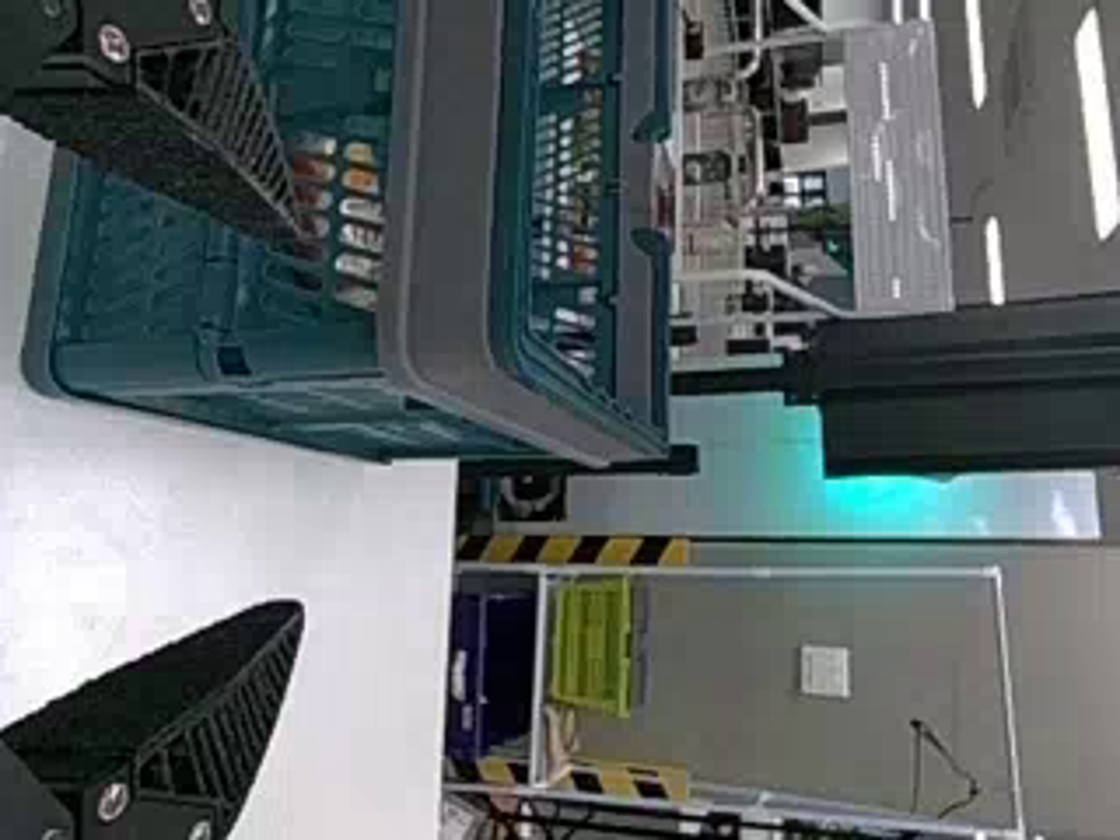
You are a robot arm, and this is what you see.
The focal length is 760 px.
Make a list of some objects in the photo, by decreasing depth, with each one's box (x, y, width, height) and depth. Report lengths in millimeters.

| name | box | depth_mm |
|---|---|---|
| green plastic crate | [550, 578, 87, 140] | 1959 |
| dark blue plastic bin | [444, 595, 92, 165] | 1952 |
| teal plastic crate | [24, 0, 652, 462] | 290 |

